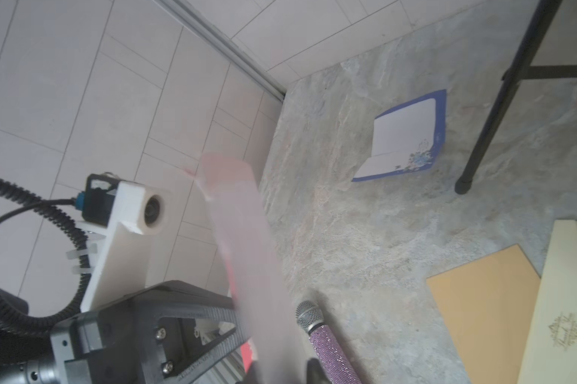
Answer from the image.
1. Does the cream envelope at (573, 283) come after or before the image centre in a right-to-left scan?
Before.
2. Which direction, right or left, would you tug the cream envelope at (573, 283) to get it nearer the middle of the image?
Left.
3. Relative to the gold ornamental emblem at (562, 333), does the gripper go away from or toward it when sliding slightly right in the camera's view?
Toward.
